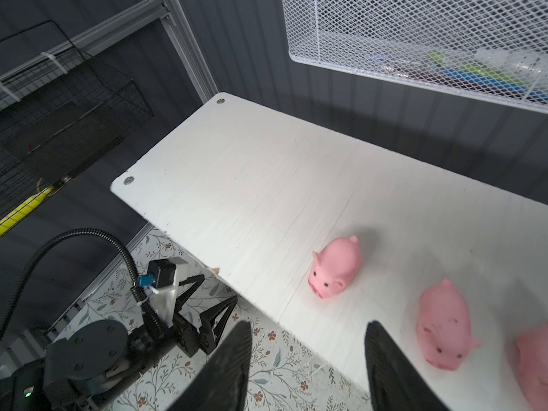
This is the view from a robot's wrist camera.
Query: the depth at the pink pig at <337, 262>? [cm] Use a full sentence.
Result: The image puts the pink pig at <337, 262> at a depth of 17.2 centimeters.
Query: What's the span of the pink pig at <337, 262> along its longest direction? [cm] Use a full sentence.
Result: The maximum extent of the pink pig at <337, 262> is roughly 4.5 centimeters.
